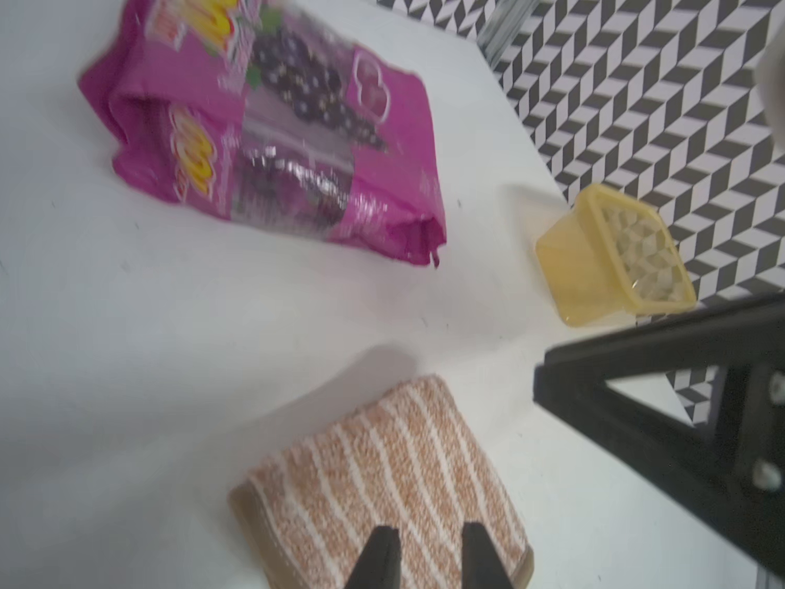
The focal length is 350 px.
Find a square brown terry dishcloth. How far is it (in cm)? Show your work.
Location: (398, 467)
Edges: (269, 581), (495, 472)
Span in pixels = sqrt((495 - 269)^2 + (581 - 472)^2) = 251 px
Actual span ≈ 13.5 cm
Depth = focal length * actual span / span in pixels = 350 * 13.5 / 251 = 18.8 cm
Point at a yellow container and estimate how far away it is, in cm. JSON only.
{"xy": [610, 261], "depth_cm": 29.5}
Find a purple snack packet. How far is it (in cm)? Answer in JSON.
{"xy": [266, 124], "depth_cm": 17.3}
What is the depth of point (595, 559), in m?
0.259
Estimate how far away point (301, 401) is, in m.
0.185
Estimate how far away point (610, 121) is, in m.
0.478
